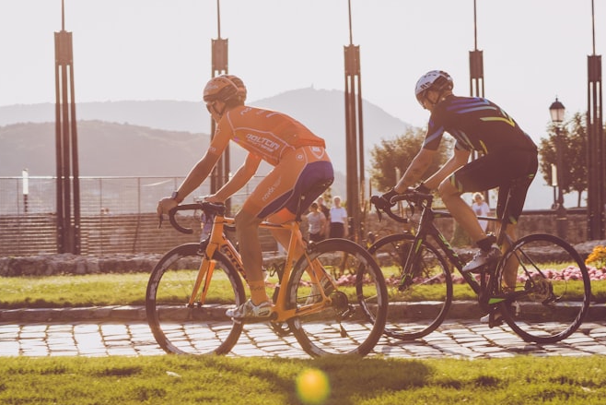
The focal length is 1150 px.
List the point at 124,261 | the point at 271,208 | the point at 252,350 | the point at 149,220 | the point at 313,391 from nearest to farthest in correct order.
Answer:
the point at 313,391, the point at 271,208, the point at 252,350, the point at 124,261, the point at 149,220

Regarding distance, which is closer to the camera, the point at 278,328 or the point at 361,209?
the point at 278,328

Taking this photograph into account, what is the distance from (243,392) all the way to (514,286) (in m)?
2.70

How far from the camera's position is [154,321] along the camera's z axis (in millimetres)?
7595

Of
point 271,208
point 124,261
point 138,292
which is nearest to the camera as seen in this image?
point 271,208

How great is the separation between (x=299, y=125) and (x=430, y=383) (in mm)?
1965

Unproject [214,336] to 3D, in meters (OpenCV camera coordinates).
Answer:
(-0.60, 0.91, 7.81)

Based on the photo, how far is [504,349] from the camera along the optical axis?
8.12m

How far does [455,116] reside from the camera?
747 cm

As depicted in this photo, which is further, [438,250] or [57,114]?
[57,114]

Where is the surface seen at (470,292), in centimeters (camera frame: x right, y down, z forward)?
(161, 87, 1112)

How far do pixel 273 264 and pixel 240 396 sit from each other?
1.64 m

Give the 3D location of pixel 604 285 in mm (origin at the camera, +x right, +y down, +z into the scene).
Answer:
(2935, 807, 11299)

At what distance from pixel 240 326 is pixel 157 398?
172 cm

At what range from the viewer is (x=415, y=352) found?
7.97 metres

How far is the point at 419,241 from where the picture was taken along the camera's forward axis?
26.0 feet

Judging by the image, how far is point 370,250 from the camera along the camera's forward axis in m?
7.70

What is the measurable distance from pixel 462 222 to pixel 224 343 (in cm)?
176

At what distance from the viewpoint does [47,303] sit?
12097mm

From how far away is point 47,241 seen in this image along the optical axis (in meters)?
32.5

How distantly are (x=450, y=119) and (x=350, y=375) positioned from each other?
7.11 ft

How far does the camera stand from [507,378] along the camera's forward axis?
5.76m

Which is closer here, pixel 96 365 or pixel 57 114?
pixel 96 365
